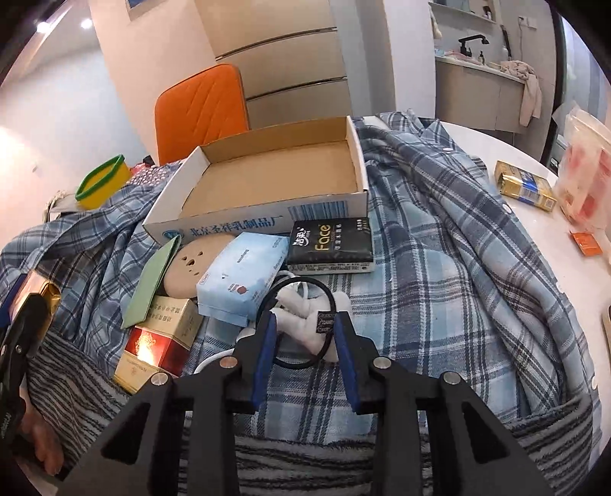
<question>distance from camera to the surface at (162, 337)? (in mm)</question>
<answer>140</answer>
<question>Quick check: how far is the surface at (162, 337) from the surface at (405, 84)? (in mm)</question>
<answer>1289</answer>
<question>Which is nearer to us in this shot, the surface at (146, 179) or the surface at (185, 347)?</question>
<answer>surface at (185, 347)</answer>
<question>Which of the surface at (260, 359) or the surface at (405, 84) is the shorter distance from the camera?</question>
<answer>surface at (260, 359)</answer>
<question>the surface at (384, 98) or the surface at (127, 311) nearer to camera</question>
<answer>surface at (127, 311)</answer>
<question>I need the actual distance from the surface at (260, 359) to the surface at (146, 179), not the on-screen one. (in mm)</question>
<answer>461</answer>
